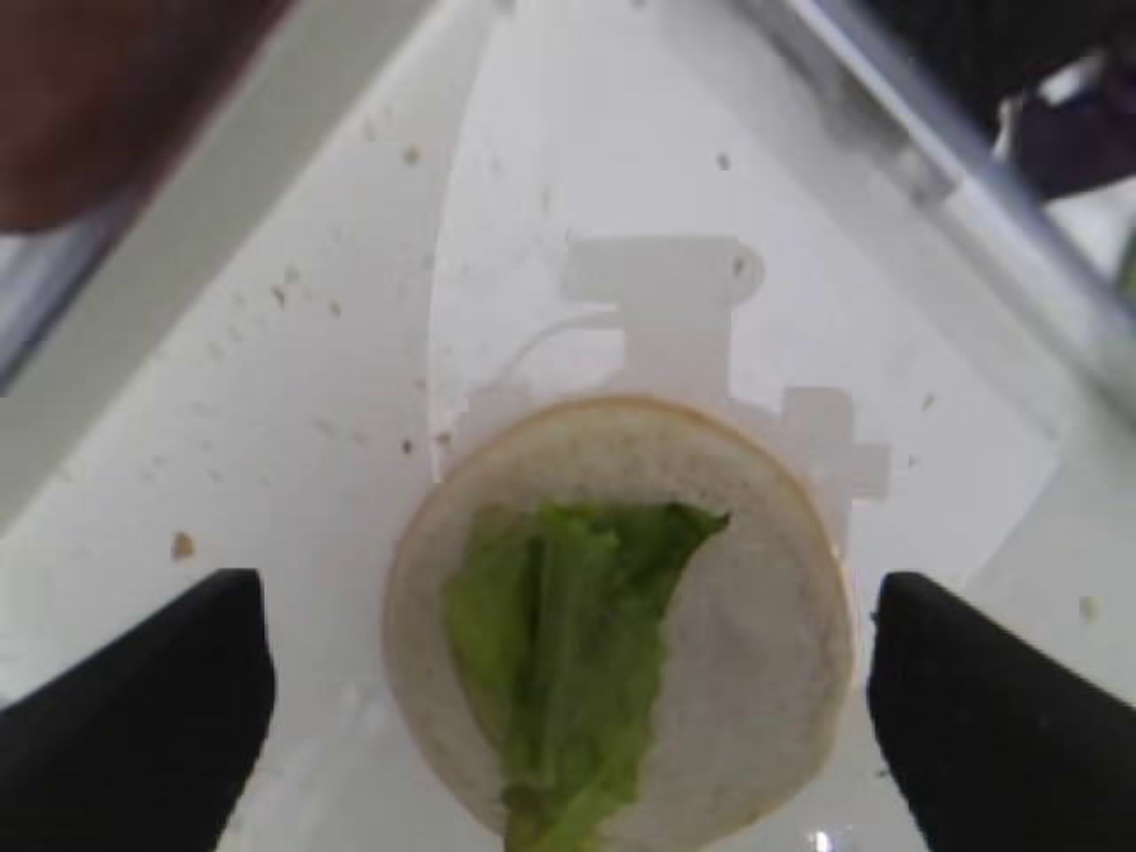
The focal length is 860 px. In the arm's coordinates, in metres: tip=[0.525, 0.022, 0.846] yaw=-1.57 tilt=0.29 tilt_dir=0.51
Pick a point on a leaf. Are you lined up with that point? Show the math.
Leaf: pixel (565, 662)
Where the gripper would land: (595, 572)
Offset right in the image ≈ -0.006 m
Offset up in the image ≈ -0.018 m
Image right, in the arm's axes = (cos(yaw), sin(yaw)) = (cos(-1.57), sin(-1.57)) = (0.001, -1.000)
Image up, in the arm's axes = (-sin(yaw), cos(yaw)) = (1.000, 0.001)
Move = offset right × image right + offset up × image up = -0.006 × (0.001, -1.000) + (-0.018) × (1.000, 0.001) = (-0.018, 0.006) m
New position = tip + move = (0.525, 0.022) + (-0.018, 0.006) = (0.507, 0.028) m
Distance to move = √((-0.018)² + 0.006²) = 0.019 m
Lined up (within 0.02 m)? 0.019 < 0.02, so yes
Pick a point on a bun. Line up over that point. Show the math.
Bun: pixel (764, 622)
Where the gripper would land: (595, 572)
Offset right in the image ≈ 0.031 m
Offset up in the image ≈ -0.018 m
Image right, in the arm's axes = (cos(yaw), sin(yaw)) = (cos(-1.57), sin(-1.57)) = (0.001, -1.000)
Image up, in the arm's axes = (-sin(yaw), cos(yaw)) = (1.000, 0.001)
Move = offset right × image right + offset up × image up = 0.031 × (0.001, -1.000) + (-0.018) × (1.000, 0.001) = (-0.018, -0.031) m
New position = tip + move = (0.525, 0.022) + (-0.018, -0.031) = (0.507, -0.009) m
Distance to move = √((-0.018)² + (-0.031)²) = 0.036 m
Lined up already (within 0.02 m)? 0.036 ≥ 0.02, so no
